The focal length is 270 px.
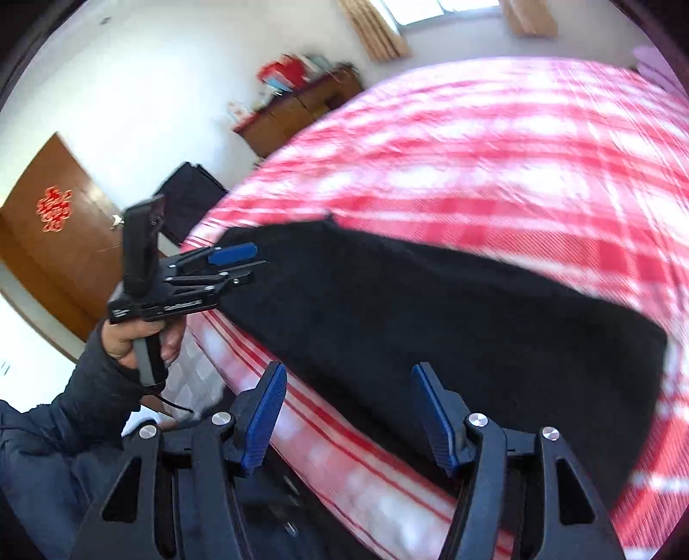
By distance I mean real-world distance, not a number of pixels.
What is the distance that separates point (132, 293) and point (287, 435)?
0.181 metres

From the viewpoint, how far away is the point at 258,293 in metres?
0.309

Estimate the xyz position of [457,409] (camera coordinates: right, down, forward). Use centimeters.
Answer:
(3.8, 3.9, 8.0)

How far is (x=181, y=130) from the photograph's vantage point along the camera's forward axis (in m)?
1.576

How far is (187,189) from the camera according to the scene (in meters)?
1.701

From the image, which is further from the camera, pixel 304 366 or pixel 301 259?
pixel 301 259

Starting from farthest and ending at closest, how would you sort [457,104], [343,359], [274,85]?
[274,85] → [457,104] → [343,359]

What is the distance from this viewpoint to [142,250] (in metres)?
0.165

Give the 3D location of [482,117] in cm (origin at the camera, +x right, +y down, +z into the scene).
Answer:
(23.9, -31.5, 34.0)

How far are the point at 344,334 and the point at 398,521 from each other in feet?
0.477

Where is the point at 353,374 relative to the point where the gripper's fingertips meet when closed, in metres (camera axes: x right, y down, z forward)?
(0.004, 0.019, 0.053)

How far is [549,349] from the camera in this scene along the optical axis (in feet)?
0.386

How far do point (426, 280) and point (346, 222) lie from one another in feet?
0.523

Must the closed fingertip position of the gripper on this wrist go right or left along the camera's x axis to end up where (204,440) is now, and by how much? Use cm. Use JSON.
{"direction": "left", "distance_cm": 4.5}

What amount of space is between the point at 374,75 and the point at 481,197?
2570 millimetres

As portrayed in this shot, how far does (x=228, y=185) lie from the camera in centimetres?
202.3

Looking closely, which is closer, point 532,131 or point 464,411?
point 464,411

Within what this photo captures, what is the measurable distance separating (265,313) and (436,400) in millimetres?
231

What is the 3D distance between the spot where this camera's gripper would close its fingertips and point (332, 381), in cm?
6.8

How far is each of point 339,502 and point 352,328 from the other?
13.4cm

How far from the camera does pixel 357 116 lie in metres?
0.667

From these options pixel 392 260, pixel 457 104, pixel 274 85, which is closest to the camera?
pixel 392 260

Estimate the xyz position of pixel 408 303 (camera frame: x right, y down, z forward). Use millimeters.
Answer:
(45, 5, 191)

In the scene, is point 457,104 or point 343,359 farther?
point 457,104

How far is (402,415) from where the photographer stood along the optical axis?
147mm

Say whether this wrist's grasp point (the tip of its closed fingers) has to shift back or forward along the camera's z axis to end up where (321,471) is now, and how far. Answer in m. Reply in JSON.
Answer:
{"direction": "forward", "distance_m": 0.032}

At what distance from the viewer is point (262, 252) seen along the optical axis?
0.350 metres
